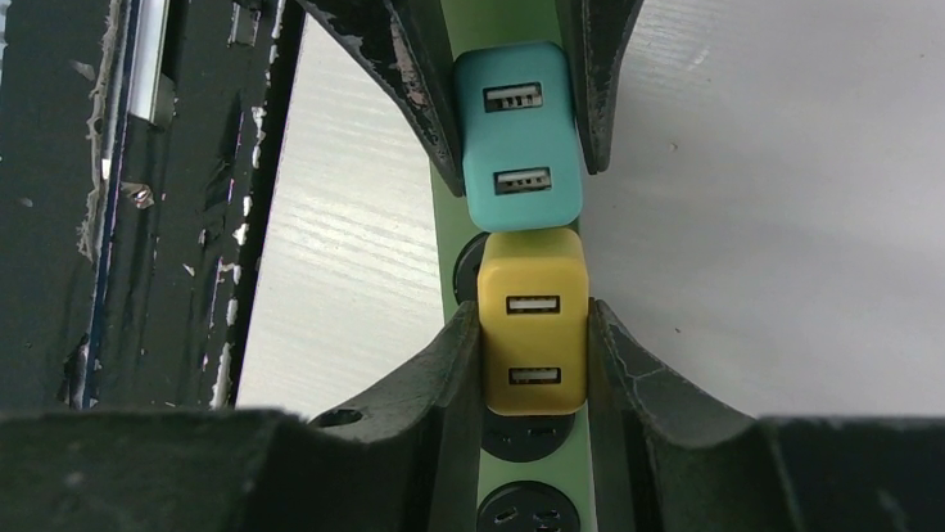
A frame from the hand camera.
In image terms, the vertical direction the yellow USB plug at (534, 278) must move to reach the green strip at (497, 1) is up.
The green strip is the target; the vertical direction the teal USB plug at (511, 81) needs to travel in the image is up.
